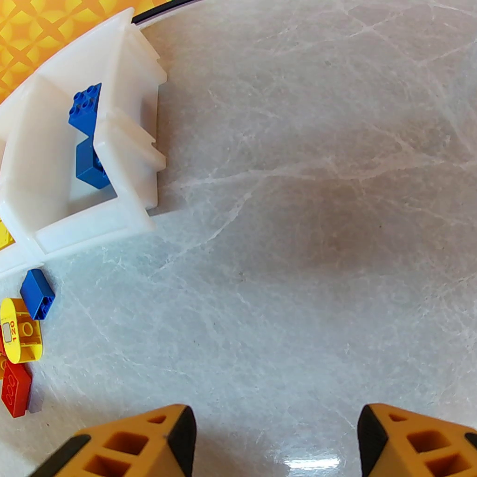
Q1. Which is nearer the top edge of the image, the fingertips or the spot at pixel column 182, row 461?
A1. the fingertips

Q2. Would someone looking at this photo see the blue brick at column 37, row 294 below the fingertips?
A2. no

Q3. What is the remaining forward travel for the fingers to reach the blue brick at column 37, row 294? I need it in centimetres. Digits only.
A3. 12.0

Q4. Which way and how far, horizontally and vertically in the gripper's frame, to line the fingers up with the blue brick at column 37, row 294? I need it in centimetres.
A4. 20.9 to the left and 4.5 down

